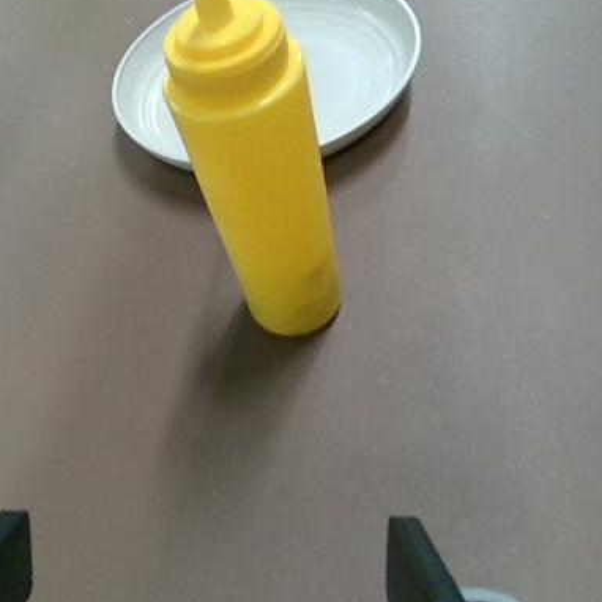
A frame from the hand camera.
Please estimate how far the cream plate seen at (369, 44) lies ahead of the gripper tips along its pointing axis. around 25.5 centimeters
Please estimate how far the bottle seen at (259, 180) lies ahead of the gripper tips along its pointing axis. around 5.6 centimeters
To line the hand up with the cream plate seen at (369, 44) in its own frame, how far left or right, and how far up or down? 8.8 centimeters right, 20.2 centimeters up
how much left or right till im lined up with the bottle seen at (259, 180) 1.3 centimeters right
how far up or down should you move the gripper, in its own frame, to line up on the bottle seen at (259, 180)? 9.7 centimeters up
